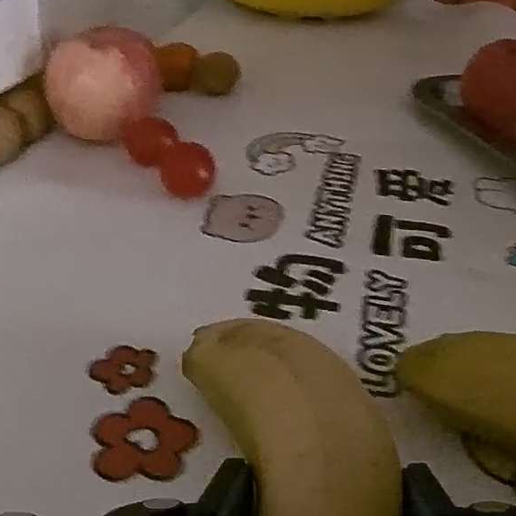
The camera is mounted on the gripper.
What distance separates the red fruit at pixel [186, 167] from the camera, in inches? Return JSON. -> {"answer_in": 11.2}
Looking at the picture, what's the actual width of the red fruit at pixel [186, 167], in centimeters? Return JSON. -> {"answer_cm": 2.5}
